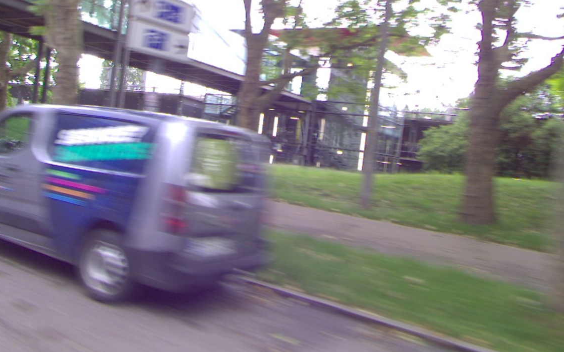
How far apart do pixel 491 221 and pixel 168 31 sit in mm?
8969

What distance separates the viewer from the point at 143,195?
4373 mm

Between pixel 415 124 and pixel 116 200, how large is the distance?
36.3 metres

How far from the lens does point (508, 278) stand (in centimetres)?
738

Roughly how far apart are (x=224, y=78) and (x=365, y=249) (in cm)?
2053

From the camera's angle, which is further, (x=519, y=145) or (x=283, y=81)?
(x=519, y=145)

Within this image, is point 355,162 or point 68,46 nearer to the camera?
point 68,46

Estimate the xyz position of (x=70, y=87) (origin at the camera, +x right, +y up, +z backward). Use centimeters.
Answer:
(-434, 174, -983)

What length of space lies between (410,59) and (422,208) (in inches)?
298

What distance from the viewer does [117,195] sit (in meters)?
4.51

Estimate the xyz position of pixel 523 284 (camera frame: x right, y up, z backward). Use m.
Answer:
(3.66, -1.58, -7.73)

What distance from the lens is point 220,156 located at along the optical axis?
4673 mm

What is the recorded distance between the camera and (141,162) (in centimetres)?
450

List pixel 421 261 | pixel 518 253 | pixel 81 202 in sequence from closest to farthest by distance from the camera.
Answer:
pixel 81 202, pixel 421 261, pixel 518 253

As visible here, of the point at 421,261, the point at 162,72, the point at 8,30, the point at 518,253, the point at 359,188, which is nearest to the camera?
the point at 421,261

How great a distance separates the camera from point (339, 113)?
33.3 metres

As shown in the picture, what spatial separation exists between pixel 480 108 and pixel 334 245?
643cm

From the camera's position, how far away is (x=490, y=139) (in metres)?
12.3

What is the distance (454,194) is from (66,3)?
12662 millimetres

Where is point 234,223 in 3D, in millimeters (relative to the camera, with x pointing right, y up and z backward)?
(-463, -442, -4811)

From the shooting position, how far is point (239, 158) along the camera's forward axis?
5.01 m

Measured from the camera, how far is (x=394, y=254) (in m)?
8.34

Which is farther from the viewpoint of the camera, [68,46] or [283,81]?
[283,81]
